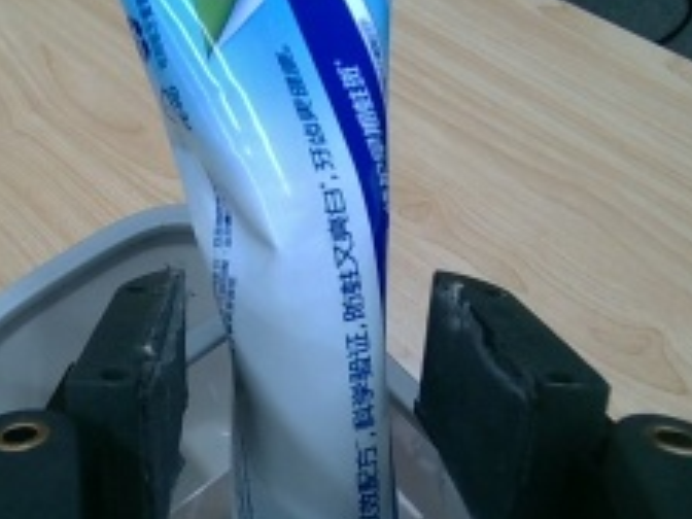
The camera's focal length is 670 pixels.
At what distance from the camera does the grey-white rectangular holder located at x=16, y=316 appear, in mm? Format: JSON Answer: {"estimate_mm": 135}
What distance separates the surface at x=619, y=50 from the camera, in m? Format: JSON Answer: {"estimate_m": 0.383}
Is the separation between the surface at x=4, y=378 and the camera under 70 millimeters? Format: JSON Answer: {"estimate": false}
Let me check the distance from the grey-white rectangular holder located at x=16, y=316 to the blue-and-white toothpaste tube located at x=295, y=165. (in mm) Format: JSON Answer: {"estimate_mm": 80}
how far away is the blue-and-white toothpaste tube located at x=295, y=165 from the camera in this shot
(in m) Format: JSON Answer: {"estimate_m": 0.092}
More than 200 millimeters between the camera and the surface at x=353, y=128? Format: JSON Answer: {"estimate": false}
